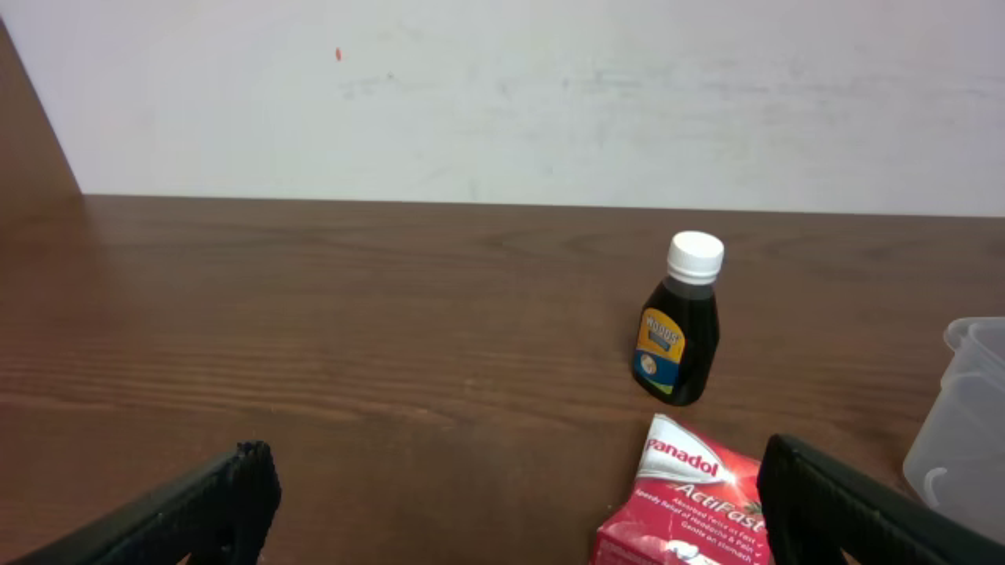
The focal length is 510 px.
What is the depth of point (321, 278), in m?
0.47
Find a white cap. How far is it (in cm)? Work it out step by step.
Location: (696, 248)
Opposite edges: (668, 257), (721, 257)
Span in pixels = 721 − 668 = 53 px
Actual span ≈ 2.9 cm
Depth = focal length × actual span ÷ span in pixels = 510 × 2.9 ÷ 53 = 27.9 cm
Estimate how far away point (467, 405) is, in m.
0.33
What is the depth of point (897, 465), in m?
0.30
